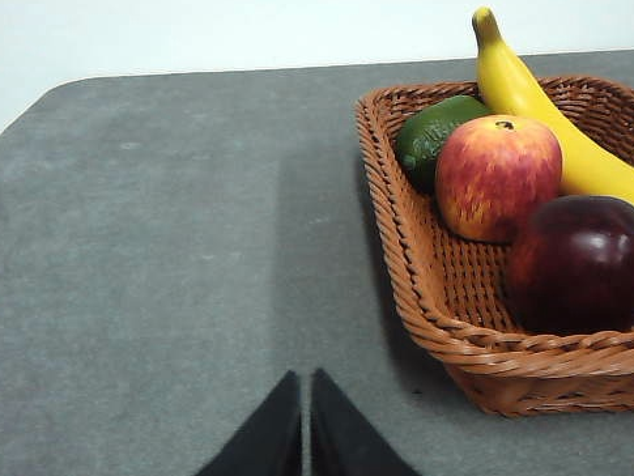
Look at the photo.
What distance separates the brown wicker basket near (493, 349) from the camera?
~0.211 metres
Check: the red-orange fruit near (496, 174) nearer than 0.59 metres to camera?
yes
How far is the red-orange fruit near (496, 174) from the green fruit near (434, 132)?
~0.075 metres
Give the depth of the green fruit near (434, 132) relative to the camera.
~0.383 metres
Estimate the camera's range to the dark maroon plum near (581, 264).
~0.254 metres
